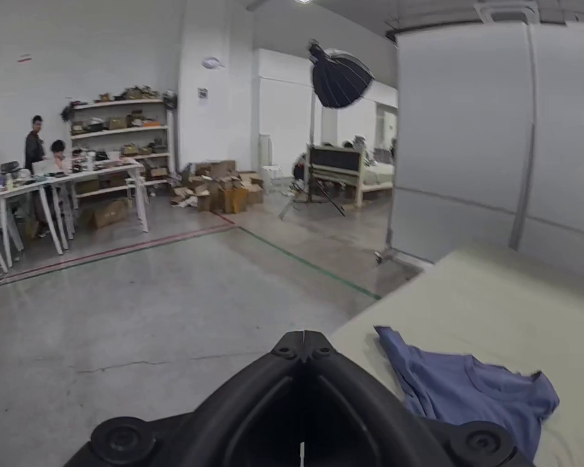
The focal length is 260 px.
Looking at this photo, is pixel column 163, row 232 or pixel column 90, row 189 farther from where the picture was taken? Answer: pixel column 90, row 189
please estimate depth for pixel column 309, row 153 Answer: roughly 413 centimetres
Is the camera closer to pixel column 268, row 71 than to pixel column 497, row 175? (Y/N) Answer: N
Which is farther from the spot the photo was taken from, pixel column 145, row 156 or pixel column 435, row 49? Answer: pixel column 145, row 156
